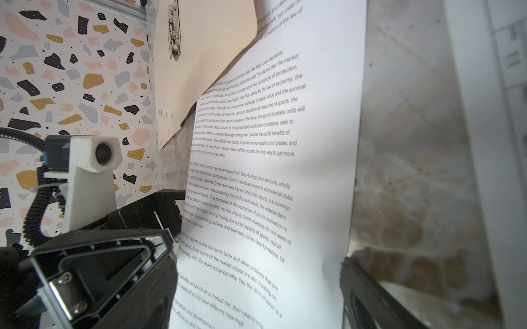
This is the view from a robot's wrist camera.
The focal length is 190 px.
vertical aim offset for the metal clip, gripper frame ... Up: 13 centimetres
TCP correction for the paper seen at (269,198) ... Right: 1 centimetre and up: 0 centimetres
lateral correction for the metal clip ... Left: 14 centimetres
camera-to-metal clip distance ... 31 centimetres
